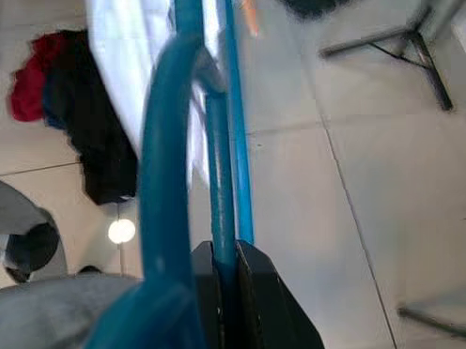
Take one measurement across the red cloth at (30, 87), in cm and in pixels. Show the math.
True size ≈ 25.0 cm
Endpoints: (20, 120), (48, 34)
Apparent size = √((48 − 20)² + (120 − 34)²) = 90 px
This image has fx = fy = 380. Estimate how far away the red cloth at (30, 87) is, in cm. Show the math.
Depth = focal length × true size ÷ apparent size = 380 × 25.0 ÷ 90 = 105.6 cm
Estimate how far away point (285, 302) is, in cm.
7.4
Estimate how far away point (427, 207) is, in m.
0.860
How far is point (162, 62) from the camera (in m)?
0.068
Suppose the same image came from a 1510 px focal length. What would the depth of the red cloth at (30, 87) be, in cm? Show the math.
Depth = focal length × true size ÷ apparent size = 1510 × 25.0 ÷ 90 = 419.4 cm
